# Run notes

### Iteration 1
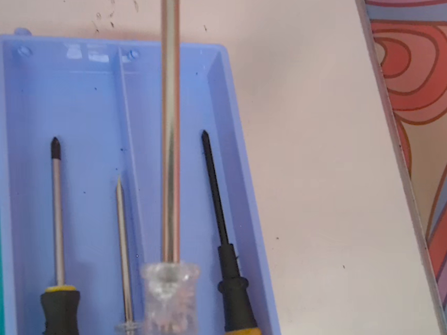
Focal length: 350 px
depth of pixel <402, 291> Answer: About 37.0 cm
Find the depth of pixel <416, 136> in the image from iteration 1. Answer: About 49.0 cm

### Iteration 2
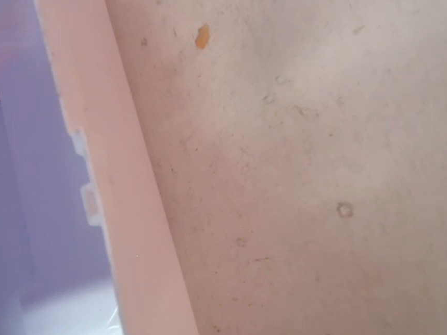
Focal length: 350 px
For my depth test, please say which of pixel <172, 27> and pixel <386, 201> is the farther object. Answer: Pixel <172, 27>

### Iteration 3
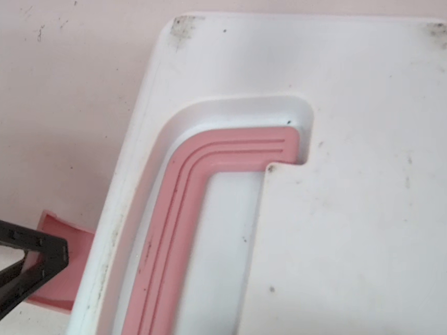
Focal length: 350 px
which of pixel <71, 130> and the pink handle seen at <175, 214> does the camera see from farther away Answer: Pixel <71, 130>
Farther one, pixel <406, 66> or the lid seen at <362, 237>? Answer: Pixel <406, 66>
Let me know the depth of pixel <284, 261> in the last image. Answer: About 13.1 cm

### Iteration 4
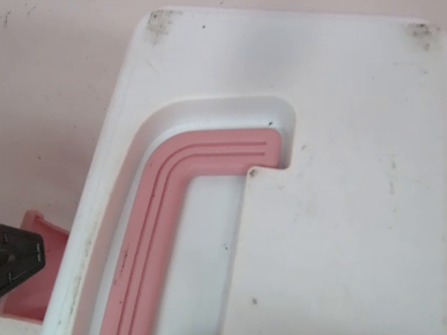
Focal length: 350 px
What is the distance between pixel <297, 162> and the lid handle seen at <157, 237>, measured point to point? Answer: About 6.1 cm
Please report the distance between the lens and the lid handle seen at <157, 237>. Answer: About 13.9 cm
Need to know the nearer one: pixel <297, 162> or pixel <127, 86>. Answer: Pixel <297, 162>

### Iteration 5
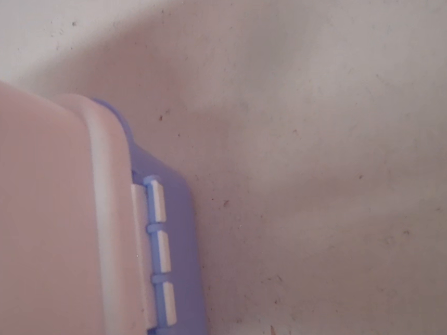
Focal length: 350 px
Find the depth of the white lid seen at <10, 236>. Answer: About 7.3 cm
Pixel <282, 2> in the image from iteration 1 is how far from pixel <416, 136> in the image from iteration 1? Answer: About 22.7 cm
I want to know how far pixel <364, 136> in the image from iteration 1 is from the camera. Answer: About 42.2 cm
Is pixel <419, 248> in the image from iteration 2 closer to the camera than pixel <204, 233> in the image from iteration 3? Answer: Yes
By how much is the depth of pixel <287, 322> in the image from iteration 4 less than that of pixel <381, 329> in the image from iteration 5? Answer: 2.7 cm
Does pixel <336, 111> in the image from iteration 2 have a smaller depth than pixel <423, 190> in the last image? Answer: Yes
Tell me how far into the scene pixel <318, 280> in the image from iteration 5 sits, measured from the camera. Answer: About 15.5 cm
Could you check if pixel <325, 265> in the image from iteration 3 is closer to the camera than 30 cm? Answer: Yes
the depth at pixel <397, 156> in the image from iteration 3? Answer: About 14.8 cm
